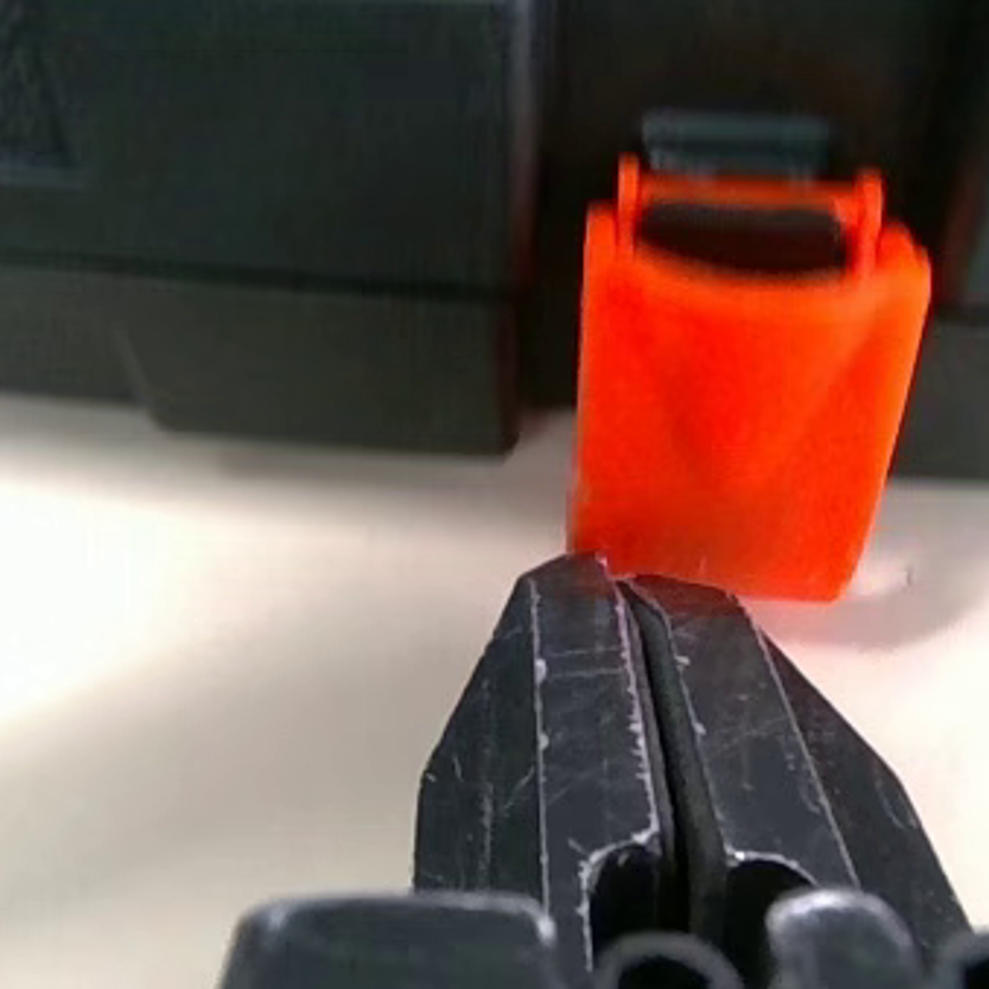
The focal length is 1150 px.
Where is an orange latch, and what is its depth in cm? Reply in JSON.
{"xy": [748, 412], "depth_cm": 9.6}
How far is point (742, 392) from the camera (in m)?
0.094
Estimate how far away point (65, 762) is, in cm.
10.9
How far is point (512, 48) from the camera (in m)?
0.084
